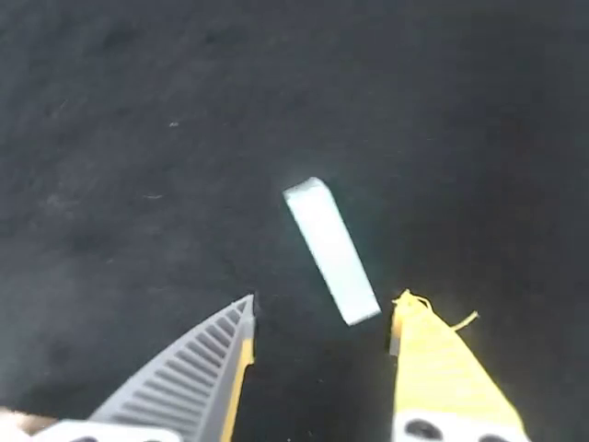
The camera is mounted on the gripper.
Prompt: Which one is more distant from the lens: point (536, 427) or point (125, 244)? Reply in plain English.
Response: Looking at point (536, 427) and point (125, 244), the one further back is point (536, 427).

Prompt: If I'm looking through this camera, how far away is point (27, 133)? (Unit: cm) Reply in plain English.
Response: The distance from the camera to point (27, 133) is 16.4 cm.

Prompt: If you stretched a string from point (27, 133) straight to point (125, 244), how long would it be? (Unit: cm) Reply in plain English.
Response: The direct distance between point (27, 133) and point (125, 244) works out to 5.8 cm.

